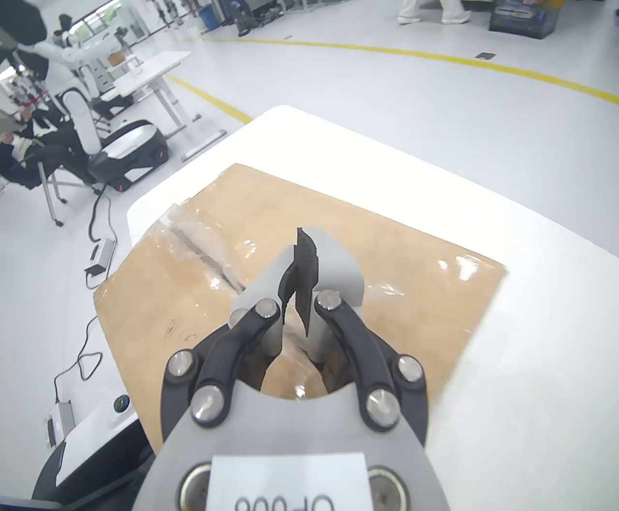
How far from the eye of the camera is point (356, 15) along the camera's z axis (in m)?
2.85

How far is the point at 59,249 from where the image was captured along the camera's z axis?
179.9 cm

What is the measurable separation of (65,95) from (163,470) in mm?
2421

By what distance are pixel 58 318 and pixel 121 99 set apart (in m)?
3.39

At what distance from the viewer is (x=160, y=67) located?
1602mm

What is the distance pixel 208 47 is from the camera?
3982mm

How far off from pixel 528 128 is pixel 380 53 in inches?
61.05

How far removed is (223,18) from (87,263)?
17.492 ft

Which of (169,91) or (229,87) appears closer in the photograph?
(169,91)

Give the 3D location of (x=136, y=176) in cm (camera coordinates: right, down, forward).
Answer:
(-138.1, -59.5, 192.9)

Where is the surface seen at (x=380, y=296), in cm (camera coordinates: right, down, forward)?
(5.5, 3.4, 15.7)

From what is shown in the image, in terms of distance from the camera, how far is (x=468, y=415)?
0.22 metres

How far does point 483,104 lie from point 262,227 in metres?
1.86

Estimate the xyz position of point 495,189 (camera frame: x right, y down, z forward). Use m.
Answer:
(0.931, -0.274, 1.040)

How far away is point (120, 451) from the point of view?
59.6 centimetres

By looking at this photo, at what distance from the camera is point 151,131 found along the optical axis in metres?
1.84

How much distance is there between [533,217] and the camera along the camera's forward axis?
11.88 inches

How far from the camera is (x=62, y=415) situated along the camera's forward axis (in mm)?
968

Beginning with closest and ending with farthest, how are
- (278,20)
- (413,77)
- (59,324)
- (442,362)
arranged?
(442,362), (59,324), (413,77), (278,20)

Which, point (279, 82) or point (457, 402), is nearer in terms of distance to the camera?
point (457, 402)

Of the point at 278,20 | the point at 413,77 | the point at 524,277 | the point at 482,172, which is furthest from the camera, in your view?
the point at 278,20

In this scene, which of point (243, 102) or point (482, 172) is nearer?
point (482, 172)
